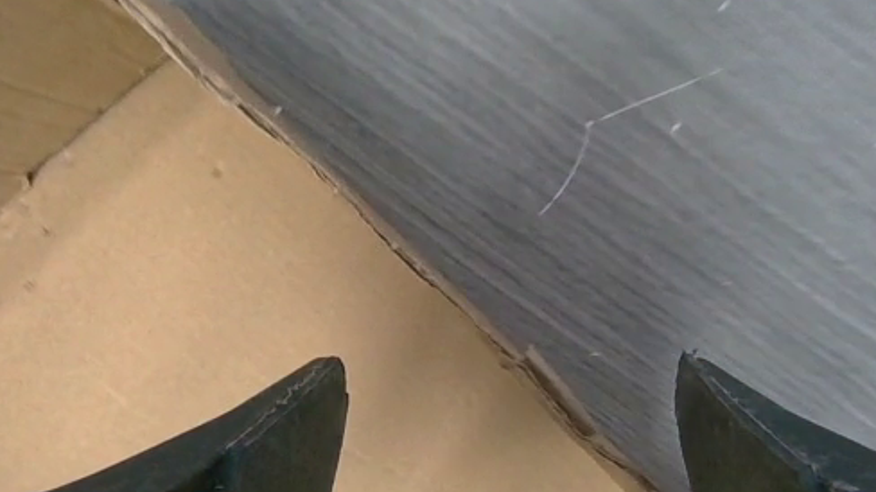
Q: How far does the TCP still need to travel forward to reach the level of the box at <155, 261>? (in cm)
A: 5
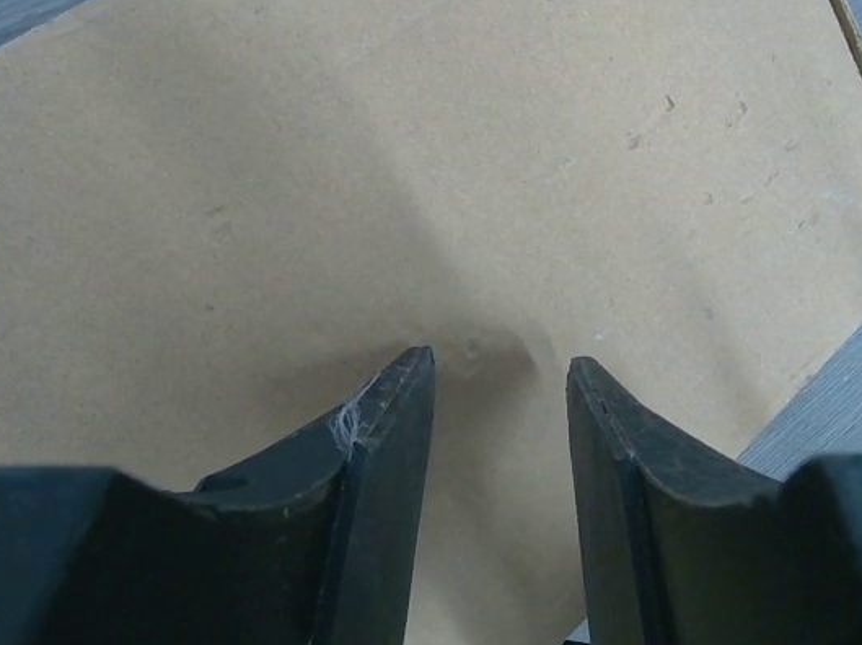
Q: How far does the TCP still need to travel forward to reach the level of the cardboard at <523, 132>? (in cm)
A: 4
